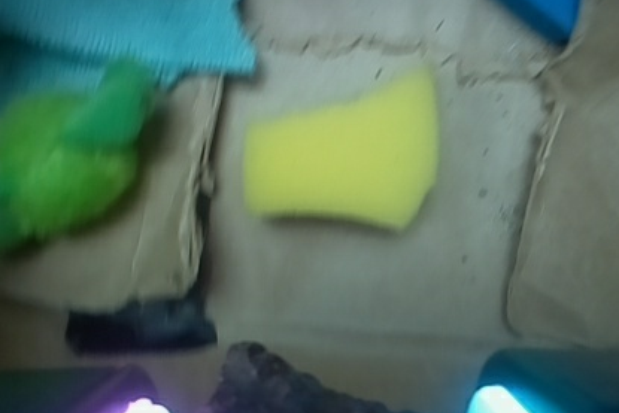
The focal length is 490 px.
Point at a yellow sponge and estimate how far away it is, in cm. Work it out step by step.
Pixel: (357, 160)
Edges: (245, 149), (437, 149)
Span in pixels = 437 - 245 = 192 px
Actual span ~ 5.3 cm
Distance from the camera = focal length * actual span / span in pixels = 490 * 5.3 / 192 = 13.5 cm
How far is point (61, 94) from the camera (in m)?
0.138
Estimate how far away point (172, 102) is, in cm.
16.0
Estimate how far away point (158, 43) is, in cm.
15.0
